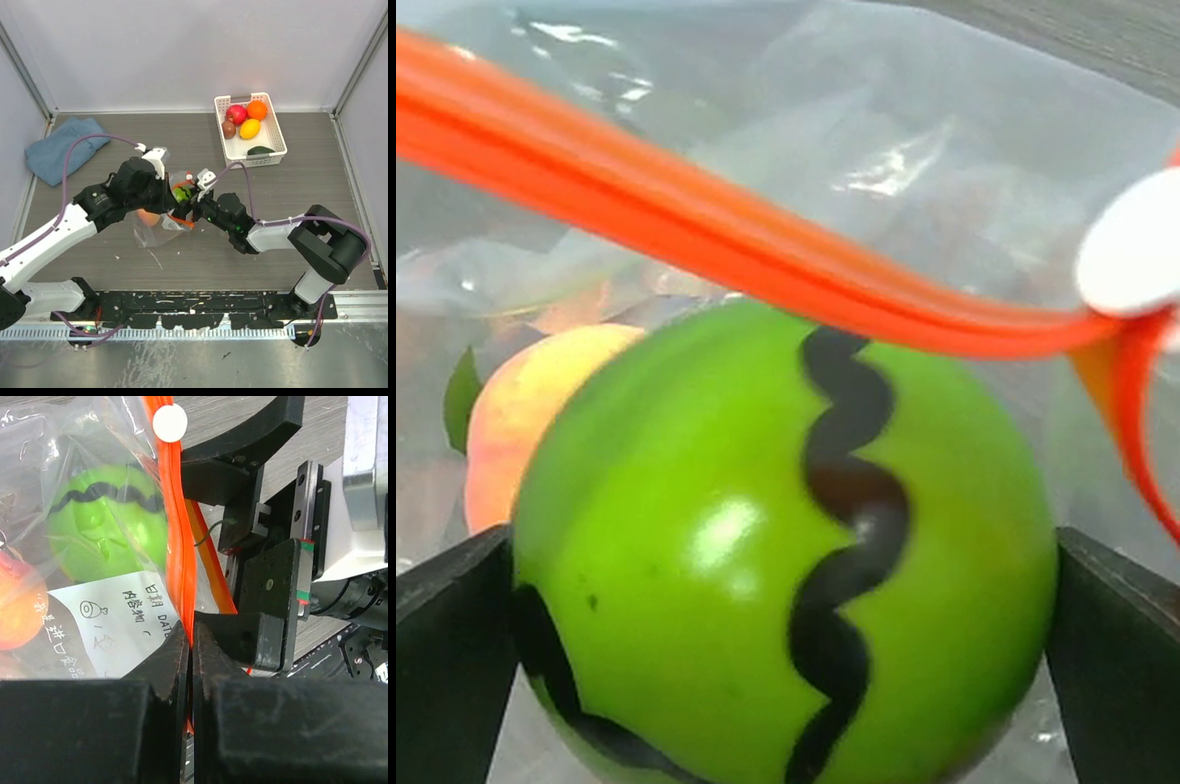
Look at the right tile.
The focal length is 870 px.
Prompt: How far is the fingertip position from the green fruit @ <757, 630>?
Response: 0.048 m, roughly.

